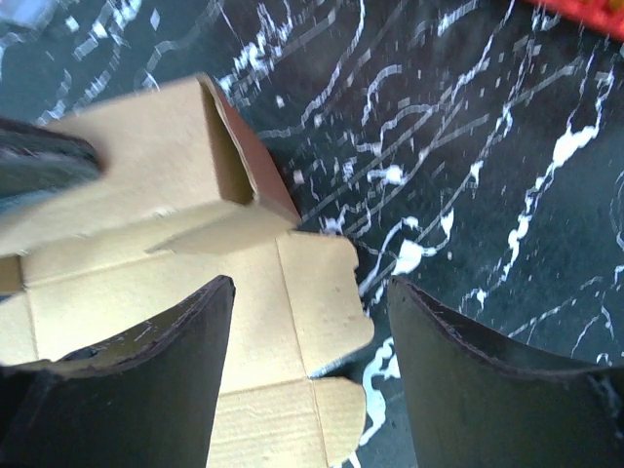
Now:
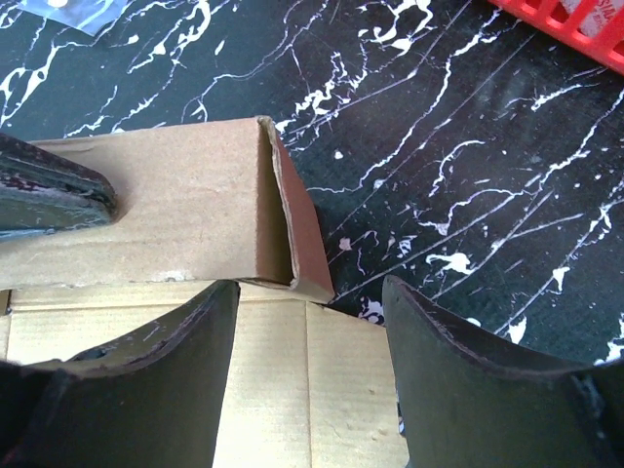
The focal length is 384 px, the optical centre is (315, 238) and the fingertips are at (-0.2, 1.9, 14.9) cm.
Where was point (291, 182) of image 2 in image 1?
[238, 126]
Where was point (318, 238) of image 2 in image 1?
[274, 172]
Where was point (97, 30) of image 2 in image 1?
[39, 24]
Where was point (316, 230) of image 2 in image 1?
[270, 167]
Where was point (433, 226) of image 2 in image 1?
[369, 148]
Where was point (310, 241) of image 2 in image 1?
[266, 172]
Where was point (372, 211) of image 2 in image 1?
[316, 142]
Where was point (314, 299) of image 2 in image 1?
[280, 220]
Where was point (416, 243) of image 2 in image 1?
[357, 166]
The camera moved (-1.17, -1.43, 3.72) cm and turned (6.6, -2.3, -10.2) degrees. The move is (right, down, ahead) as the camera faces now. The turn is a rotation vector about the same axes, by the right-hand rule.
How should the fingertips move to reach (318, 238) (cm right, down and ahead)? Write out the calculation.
Same point in image 1: (274, 172)
Lens distortion: small
Corrected for the turn = (274, 172) rotated by (-6.6, 2.3, 10.2) degrees = (298, 212)
Disparity in y = 212 − 238 = -26 px
Pixels from centre = 212 − 238 = -26 px
Depth = (focal length × move down − pixels from centre × move ahead) ÷ disparity = (384 × (-1.43) − (-26) × 3.72) ÷ (-26) = (-549.12 − (-96.72)) ÷ (-26) = -452.4 ÷ (-26) = 17.4 cm
Right of the camera = (x − centre x) × depth ÷ focal length = (318 − 315) × 17.4 ÷ 384 = 0.1 cm
Down from the camera = (y − centre y) × depth ÷ focal length = (238 − 238) × 17.4 ÷ 384 = 0.0 cm
Offset = (right, down, depth) − fingertips = (0.1, 0.0, 17.4) − (-0.2, 1.9, 14.9) = (0.3, -1.9, 2.5) cm
Between the fingers? no
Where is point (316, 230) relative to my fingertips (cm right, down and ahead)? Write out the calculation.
Same point in image 1: (270, 167)
Lens distortion: small
Corrected for the turn = (270, 167) rotated by (-6.6, 2.3, 10.2) degrees = (295, 207)
Disparity in y = 207 − 230 = -23 px
Pixels from centre = 207 − 238 = -31 px
Depth = (focal length × move down − pixels from centre × move ahead) ÷ disparity = (384 × (-1.43) − (-31) × 3.72) ÷ (-23) = (-549.12 − (-115.32)) ÷ (-23) = -433.8 ÷ (-23) = 18.9 cm
Right of the camera = (x − centre x) × depth ÷ focal length = (316 − 315) × 18.9 ÷ 384 = 0.0 cm
Down from the camera = (y − centre y) × depth ÷ focal length = (230 − 238) × 18.9 ÷ 384 = -0.4 cm
Offset = (right, down, depth) − fingertips = (0.0, -0.4, 18.9) − (-0.2, 1.9, 14.9) = (0.2, -2.3, 4.0) cm
Between the fingers? no
